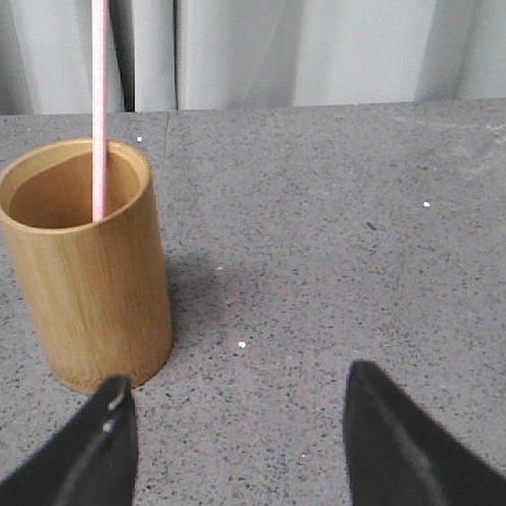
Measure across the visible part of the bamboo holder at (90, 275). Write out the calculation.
Real size ≈ 7.5 cm
Edges: (17, 275), (162, 253)
Size in the image = √((162 − 17)² + (275 − 253)²) = 147 px
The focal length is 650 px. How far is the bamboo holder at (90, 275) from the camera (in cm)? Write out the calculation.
Depth = focal length × real size / size in the image = 650 × 7.5 / 147 = 33.2 cm
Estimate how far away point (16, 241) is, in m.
0.31
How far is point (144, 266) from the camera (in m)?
0.34
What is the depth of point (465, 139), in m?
0.59
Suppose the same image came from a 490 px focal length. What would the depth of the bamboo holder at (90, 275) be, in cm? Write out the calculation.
Depth = focal length × real size / size in the image = 490 × 7.5 / 147 = 25.0 cm
